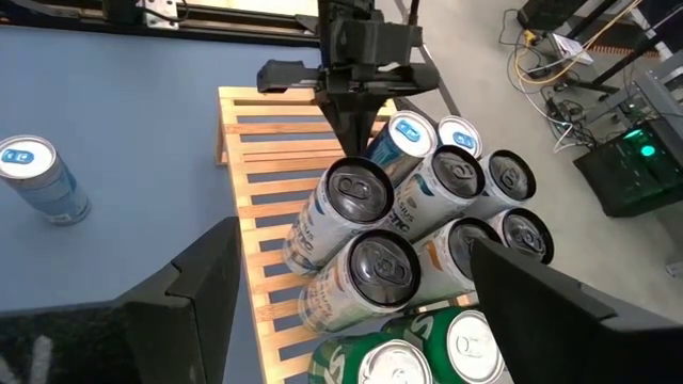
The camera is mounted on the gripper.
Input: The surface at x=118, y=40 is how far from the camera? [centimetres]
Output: 58.6 cm
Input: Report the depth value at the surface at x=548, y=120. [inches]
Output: 98.3 in
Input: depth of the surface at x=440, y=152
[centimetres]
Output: 29.9 cm
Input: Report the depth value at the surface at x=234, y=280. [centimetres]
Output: 9.0 cm
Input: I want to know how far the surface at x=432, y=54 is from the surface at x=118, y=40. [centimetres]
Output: 211.8 cm
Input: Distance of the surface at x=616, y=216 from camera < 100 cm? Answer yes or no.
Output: no
